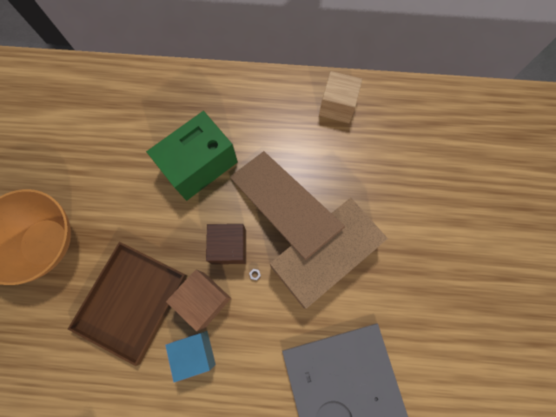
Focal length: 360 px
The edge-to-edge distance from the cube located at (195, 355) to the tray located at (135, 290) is 1.0 in.
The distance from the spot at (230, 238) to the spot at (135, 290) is 5.7 in.
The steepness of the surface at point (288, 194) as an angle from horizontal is 21 degrees.
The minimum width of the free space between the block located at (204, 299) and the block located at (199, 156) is 4.0 in.
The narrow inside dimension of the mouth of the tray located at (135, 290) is 3.6 in.
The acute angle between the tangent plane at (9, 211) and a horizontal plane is 62 degrees.
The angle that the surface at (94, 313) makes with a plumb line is 90 degrees.
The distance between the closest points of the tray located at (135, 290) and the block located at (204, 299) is 0.2 in.
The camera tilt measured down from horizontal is 75 degrees.
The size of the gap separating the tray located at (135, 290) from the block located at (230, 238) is 1.4 in.
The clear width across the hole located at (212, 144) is 0.5 in.
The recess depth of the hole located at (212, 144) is 0.5 in.
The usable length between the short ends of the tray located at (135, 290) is 4.5 in.
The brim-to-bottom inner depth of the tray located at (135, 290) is 0.5 in.
